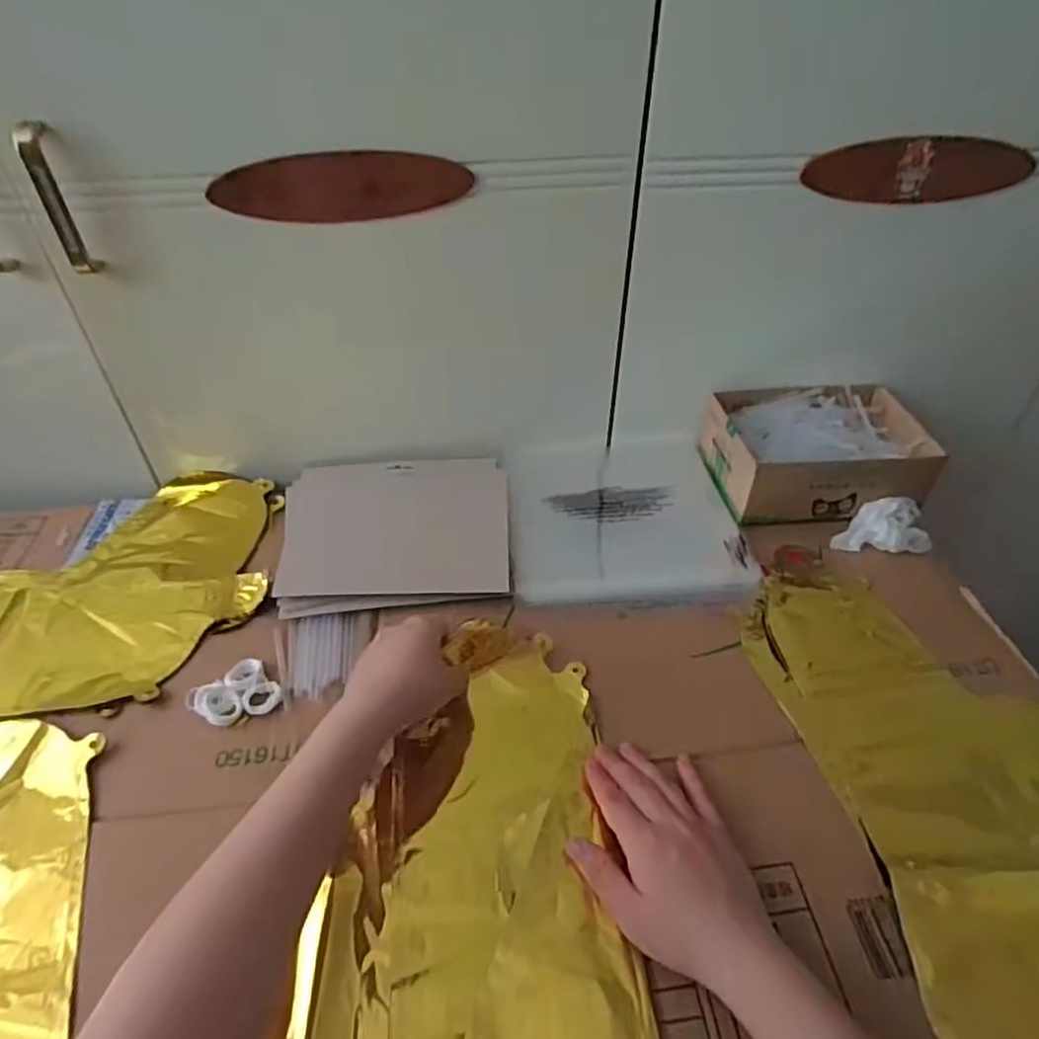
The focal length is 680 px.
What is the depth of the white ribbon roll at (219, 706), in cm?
48.6
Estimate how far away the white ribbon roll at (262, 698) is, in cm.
49.1
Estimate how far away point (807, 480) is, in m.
0.627
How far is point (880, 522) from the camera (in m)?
0.599
